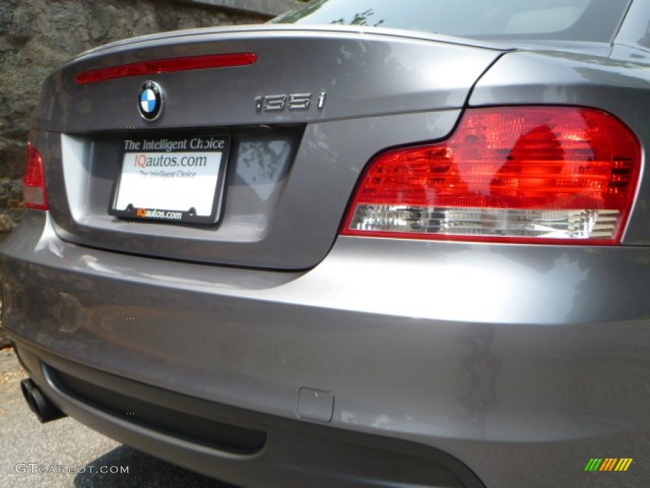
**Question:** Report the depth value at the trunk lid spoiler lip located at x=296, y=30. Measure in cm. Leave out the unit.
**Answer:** 207.4

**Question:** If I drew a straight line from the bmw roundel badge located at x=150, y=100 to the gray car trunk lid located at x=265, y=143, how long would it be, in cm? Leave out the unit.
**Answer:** 30.6

